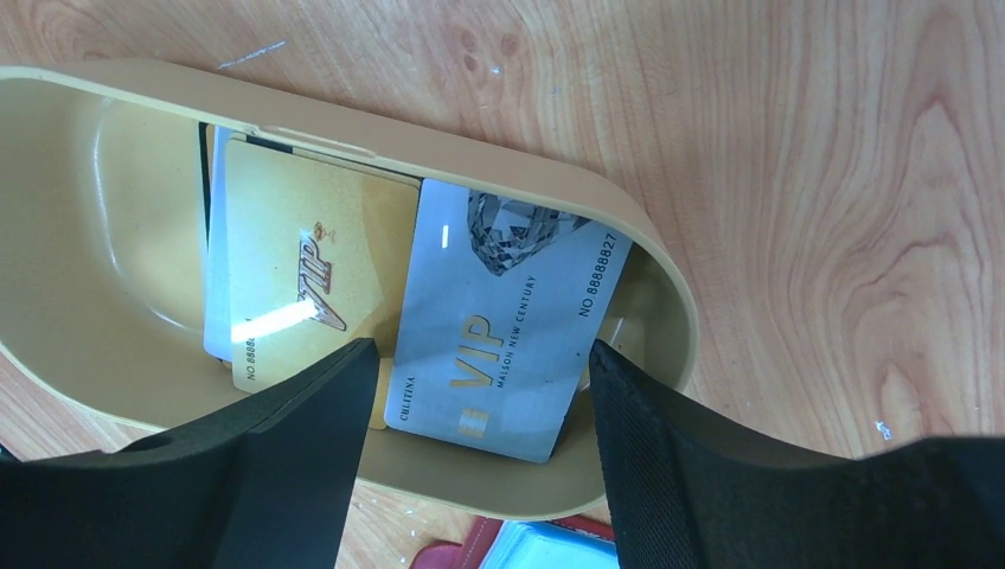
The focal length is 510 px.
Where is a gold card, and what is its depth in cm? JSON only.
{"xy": [319, 216], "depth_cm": 13.7}
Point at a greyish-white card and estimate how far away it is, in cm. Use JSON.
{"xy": [514, 267], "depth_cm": 13.4}
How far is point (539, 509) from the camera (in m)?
0.153
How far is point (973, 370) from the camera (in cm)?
16.3
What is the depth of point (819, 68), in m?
0.128
